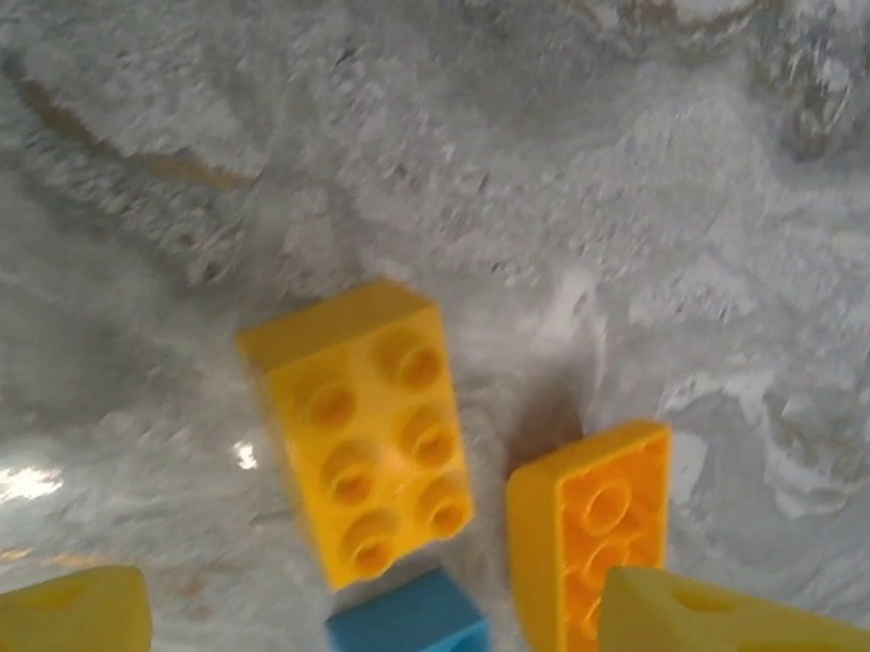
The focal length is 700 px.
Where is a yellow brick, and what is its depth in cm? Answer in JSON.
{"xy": [586, 505], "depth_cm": 14.7}
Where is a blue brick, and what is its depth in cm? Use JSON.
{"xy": [412, 647], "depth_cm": 14.7}
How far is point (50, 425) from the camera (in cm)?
11.5
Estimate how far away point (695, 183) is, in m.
0.161
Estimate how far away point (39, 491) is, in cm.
11.8
